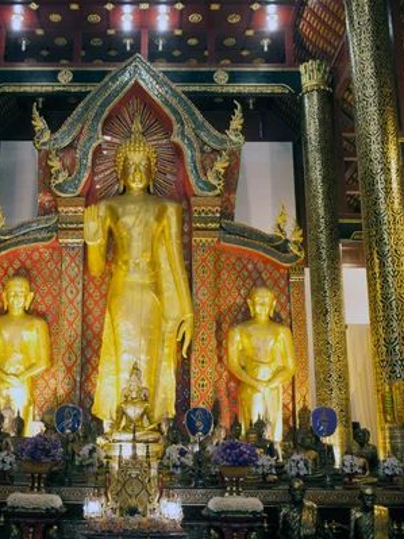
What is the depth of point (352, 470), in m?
7.16
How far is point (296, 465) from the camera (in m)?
6.97
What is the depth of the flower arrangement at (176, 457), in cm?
735.5
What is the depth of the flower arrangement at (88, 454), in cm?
781.2
